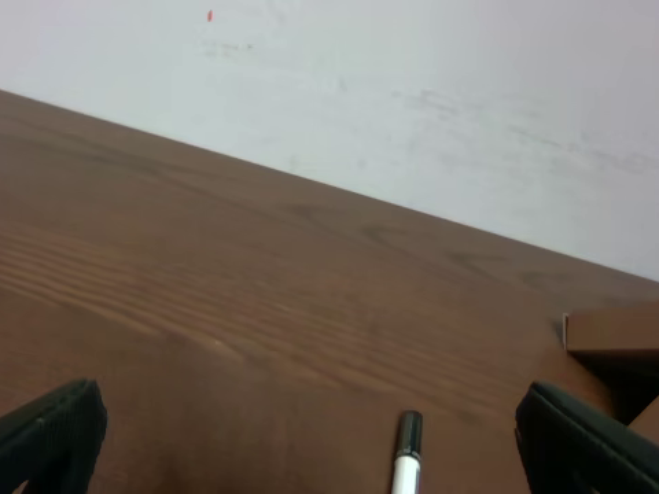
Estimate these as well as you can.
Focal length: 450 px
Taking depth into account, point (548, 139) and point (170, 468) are 55.1 cm apart.
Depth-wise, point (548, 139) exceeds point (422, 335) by 16.2 cm.
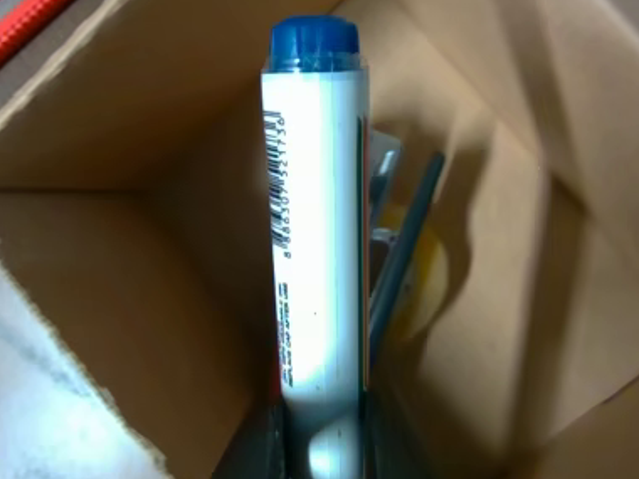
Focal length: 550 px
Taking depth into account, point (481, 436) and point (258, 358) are 9.3 cm apart.
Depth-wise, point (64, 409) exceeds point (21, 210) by 8.9 cm.
